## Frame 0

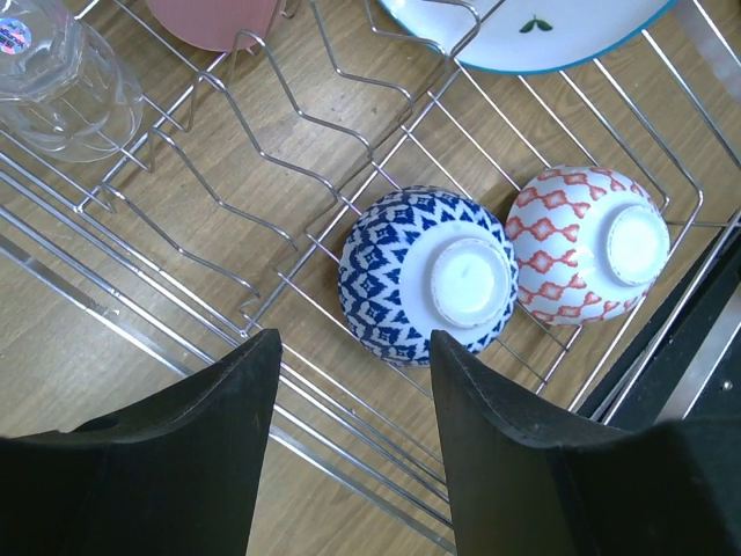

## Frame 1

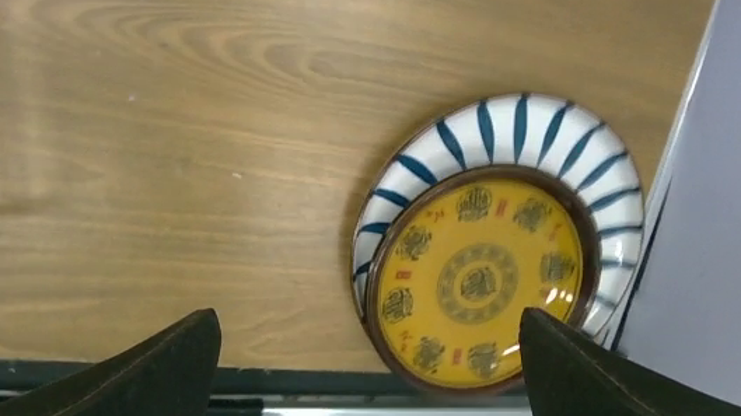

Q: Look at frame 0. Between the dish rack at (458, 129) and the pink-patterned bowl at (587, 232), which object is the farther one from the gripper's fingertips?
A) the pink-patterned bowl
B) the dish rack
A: B
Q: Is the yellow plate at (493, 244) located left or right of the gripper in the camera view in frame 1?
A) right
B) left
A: A
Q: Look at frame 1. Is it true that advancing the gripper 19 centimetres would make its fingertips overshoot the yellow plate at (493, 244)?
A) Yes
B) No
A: A
